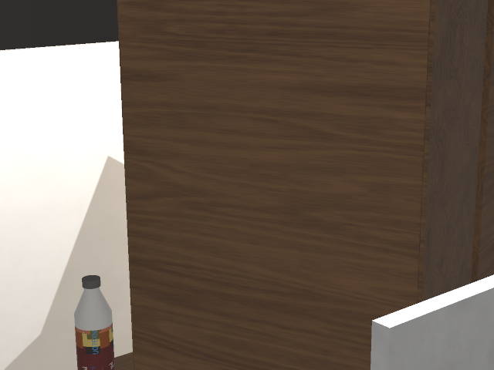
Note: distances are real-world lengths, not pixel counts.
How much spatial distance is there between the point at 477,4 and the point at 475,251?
1.134ft

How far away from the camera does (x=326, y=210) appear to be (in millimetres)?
1056

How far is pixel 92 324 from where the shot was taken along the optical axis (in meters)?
1.42

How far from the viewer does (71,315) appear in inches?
68.86

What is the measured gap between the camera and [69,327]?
175.2cm

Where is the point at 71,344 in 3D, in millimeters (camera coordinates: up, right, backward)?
(-320, -353, -1762)

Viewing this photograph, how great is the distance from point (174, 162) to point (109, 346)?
442 mm

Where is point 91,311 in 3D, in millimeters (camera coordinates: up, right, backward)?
(-205, -252, -1422)

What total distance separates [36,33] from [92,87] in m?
2.82

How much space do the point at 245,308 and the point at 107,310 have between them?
37.2 centimetres

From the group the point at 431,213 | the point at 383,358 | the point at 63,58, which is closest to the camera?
the point at 383,358

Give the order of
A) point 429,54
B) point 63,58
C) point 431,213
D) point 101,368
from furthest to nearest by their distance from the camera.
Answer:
point 63,58 → point 101,368 → point 431,213 → point 429,54

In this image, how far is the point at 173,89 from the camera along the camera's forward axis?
3.684 ft

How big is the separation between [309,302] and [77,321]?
19.40 inches

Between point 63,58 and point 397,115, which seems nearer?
point 397,115

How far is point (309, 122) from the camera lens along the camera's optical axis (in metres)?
1.04

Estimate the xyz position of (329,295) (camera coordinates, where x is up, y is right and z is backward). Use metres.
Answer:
(-0.137, 0.102, -1.081)

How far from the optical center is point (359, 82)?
1.00m

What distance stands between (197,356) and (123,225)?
0.63 meters

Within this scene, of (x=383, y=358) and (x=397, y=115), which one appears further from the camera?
(x=397, y=115)

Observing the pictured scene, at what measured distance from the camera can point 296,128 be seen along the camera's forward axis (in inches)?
41.37

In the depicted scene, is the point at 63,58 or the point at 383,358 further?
the point at 63,58

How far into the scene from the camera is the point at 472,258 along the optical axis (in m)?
1.23
